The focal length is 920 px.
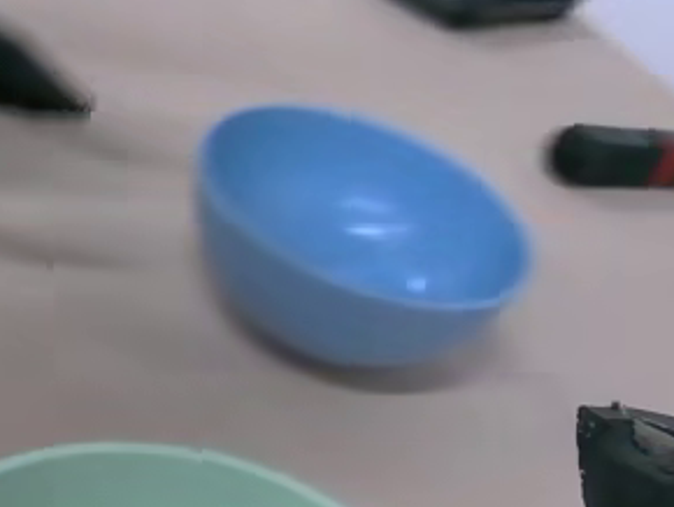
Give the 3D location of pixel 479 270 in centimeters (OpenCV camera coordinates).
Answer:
(5.6, 0.8, 38.3)

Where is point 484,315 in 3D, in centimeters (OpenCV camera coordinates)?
(4.8, 2.1, 31.6)

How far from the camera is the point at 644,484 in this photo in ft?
0.295

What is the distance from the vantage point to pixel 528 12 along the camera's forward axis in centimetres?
82.0

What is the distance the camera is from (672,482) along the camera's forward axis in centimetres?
8.5

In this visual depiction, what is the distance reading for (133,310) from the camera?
33.4 centimetres

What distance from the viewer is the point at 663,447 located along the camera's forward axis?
0.293ft

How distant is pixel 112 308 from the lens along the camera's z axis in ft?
1.084

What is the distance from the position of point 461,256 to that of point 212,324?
0.111m

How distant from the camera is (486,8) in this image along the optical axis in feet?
2.505

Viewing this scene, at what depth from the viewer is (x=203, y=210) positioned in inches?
12.45

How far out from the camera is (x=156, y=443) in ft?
0.945

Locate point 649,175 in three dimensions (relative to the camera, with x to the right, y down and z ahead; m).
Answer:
(0.184, -0.045, 0.587)
